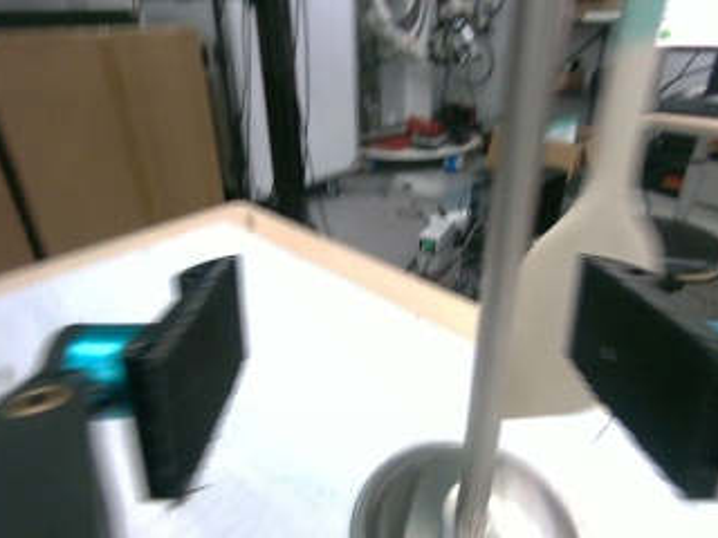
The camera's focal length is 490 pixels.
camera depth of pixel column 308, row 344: 1.6 feet.
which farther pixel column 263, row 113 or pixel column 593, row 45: Pixel column 593, row 45.
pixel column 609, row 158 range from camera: 0.6 feet.
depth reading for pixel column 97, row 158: 5.9 feet.
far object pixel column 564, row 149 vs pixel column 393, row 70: Pixel column 393, row 70.
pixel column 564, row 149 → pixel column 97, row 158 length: 7.1 feet.
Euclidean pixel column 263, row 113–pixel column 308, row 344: 4.4 feet.
